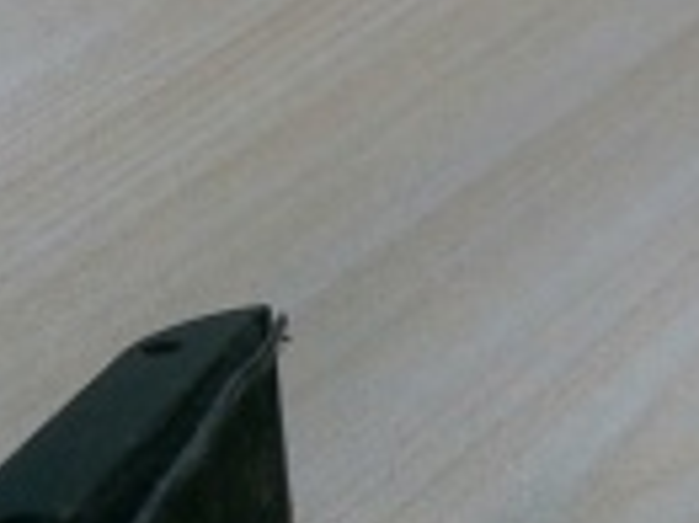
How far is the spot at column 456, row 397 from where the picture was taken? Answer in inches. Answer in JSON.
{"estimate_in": 5.3}
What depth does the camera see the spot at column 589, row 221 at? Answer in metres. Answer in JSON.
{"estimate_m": 0.145}
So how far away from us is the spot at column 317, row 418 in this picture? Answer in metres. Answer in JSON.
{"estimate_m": 0.138}
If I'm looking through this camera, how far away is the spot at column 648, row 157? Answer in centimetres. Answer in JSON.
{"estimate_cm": 14.9}
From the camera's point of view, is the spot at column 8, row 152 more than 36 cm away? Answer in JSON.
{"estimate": false}
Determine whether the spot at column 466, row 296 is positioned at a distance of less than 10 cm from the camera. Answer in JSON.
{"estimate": false}
